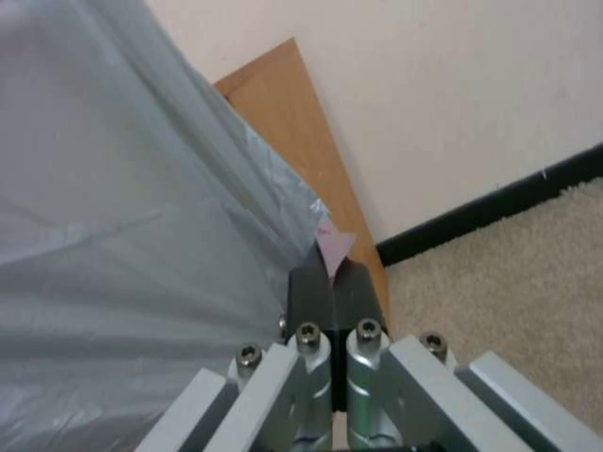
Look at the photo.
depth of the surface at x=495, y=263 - 62.0 cm
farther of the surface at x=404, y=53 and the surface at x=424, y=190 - the surface at x=424, y=190
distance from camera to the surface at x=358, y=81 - 61.5 cm
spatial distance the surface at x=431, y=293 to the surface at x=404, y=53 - 36.9 cm
